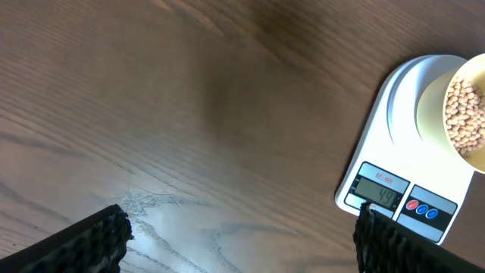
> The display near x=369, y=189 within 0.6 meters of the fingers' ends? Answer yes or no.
yes
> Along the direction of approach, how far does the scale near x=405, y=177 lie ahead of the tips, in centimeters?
~16.6 centimeters
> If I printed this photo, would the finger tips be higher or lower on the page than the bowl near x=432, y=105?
lower
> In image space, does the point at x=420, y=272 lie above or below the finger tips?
below
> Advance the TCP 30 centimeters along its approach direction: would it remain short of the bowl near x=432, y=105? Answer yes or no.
no
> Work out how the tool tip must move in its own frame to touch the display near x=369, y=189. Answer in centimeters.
right 14.5 centimeters, down 10.7 centimeters, forward 15.6 centimeters
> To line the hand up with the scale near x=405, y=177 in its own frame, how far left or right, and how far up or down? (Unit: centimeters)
right 18.9 centimeters, down 9.6 centimeters
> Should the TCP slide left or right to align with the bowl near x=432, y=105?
right
